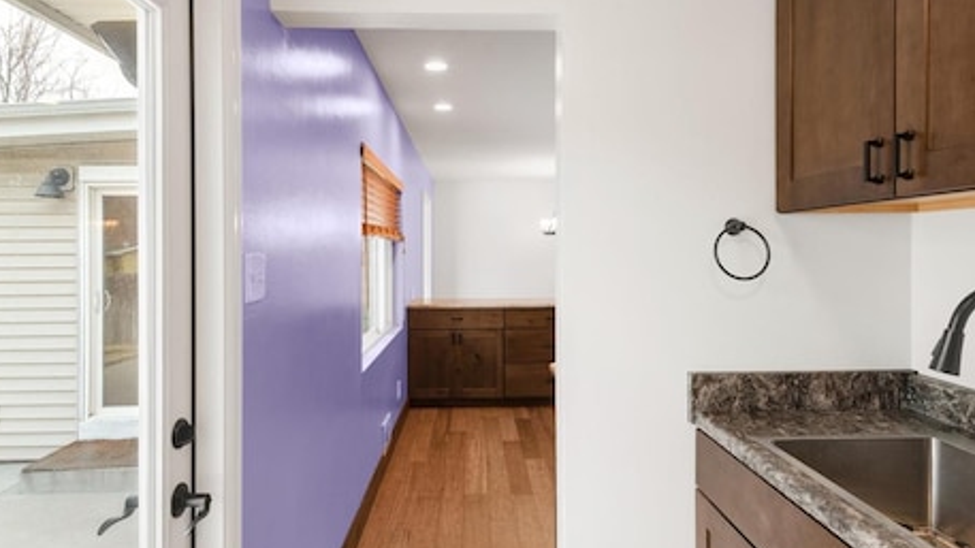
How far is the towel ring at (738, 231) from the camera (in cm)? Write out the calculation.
Opposite edges: (739, 218), (739, 282)
Real span: about 17.3 cm
Span in pixels = 282 - 218 = 64 px
Focal length: about 610 px
Distance from the camera = focal length * real span / span in pixels = 610 * 17.3 / 64 = 164.9 cm
